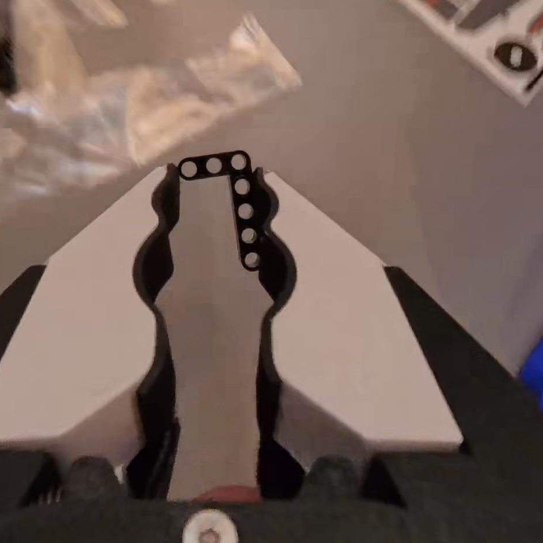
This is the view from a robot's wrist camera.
Between pixel <535, 182> and pixel <7, 443>, the greater distance from the camera belongs to pixel <535, 182>.
The Euclidean distance from pixel <123, 127> to pixel <208, 473> measures 16.2 cm.
Measured from the camera, pixel <123, 127> is 21.5 cm away.
Pixel <208, 473> appears at a camera distance of 21.1 cm.
As for pixel <252, 416> and pixel <121, 381>, the farther away is pixel <252, 416>.
By my estimate, pixel <446, 144> is 24.6 cm from the camera.
